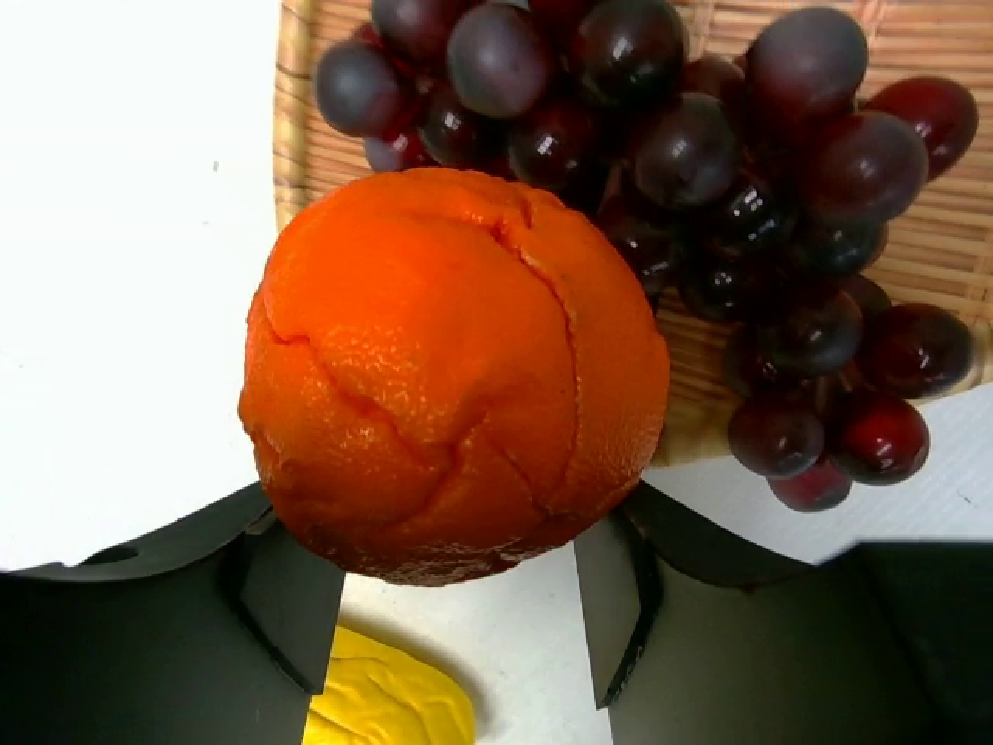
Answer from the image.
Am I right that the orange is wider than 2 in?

Yep

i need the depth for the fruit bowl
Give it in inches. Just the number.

5.7

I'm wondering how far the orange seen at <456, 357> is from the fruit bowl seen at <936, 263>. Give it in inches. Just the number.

5.2

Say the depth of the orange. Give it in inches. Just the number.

3.0

